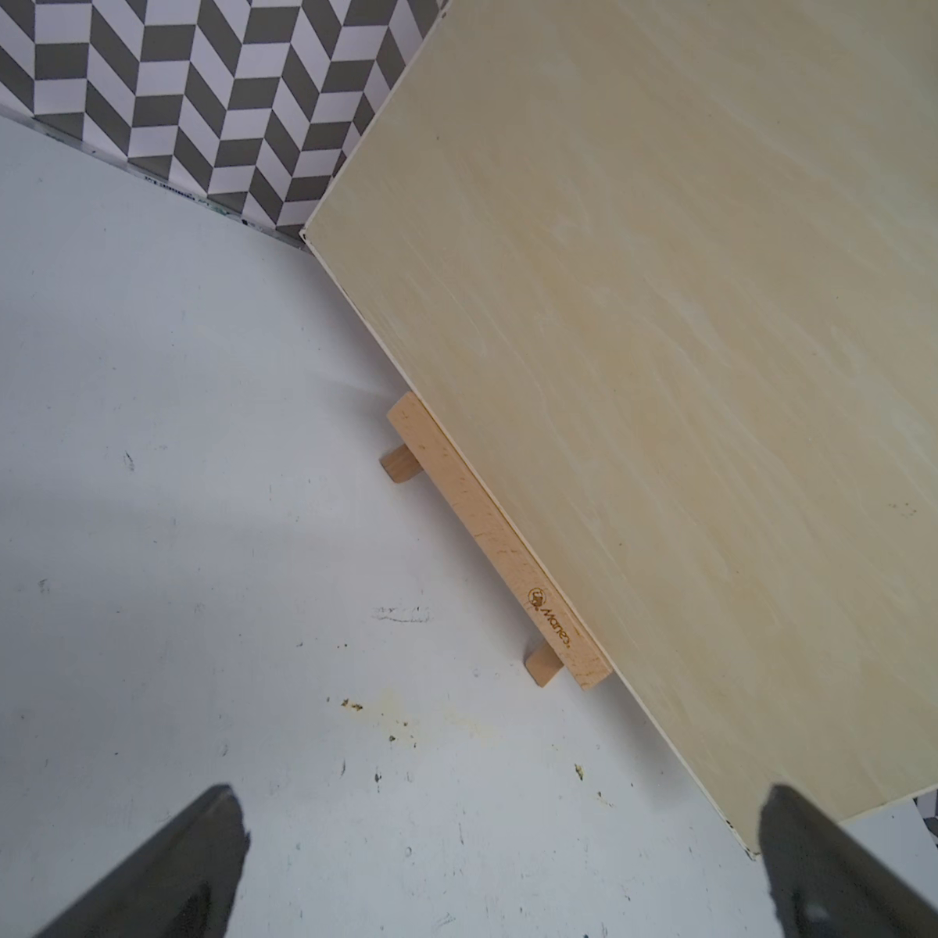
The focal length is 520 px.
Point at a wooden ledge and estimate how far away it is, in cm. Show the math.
Location: (492, 535)
Opposite edges: (388, 413), (585, 689)
Size in the image = sqrt((585 - 388)**2 + (689 - 413)**2) = 339 px
Physical size ~ 20.4 cm
Distance from the camera = focal length * physical size / size in the image = 520 * 20.4 / 339 = 31.3 cm
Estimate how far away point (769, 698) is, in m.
0.269
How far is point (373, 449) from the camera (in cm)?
35.8
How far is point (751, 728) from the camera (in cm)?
27.8
